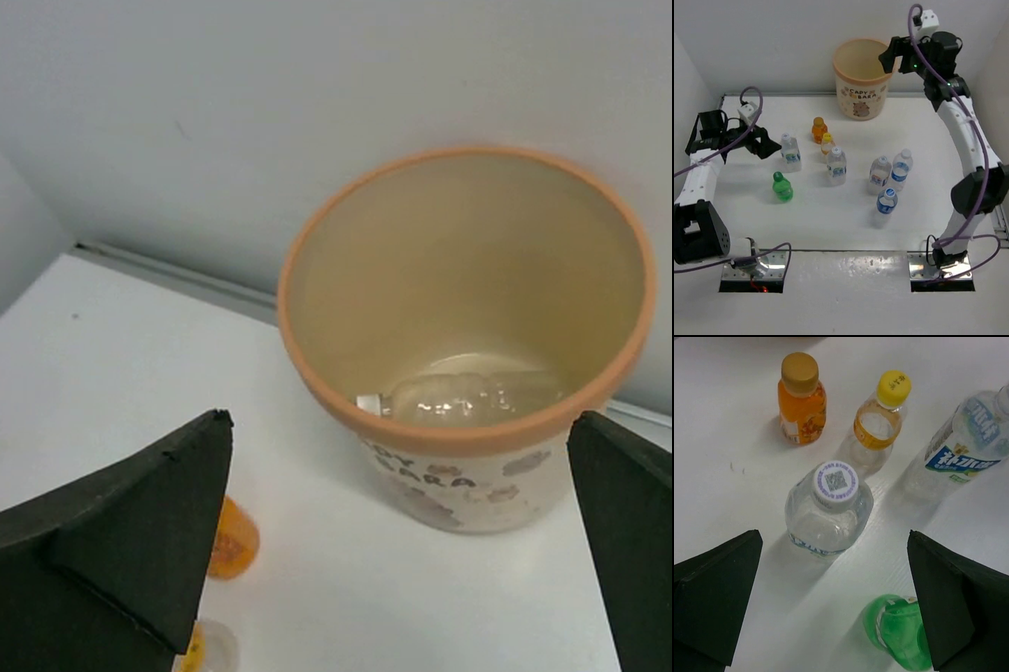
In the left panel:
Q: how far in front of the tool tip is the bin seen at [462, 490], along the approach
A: 10.8 centimetres
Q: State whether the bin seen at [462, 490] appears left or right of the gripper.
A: Right
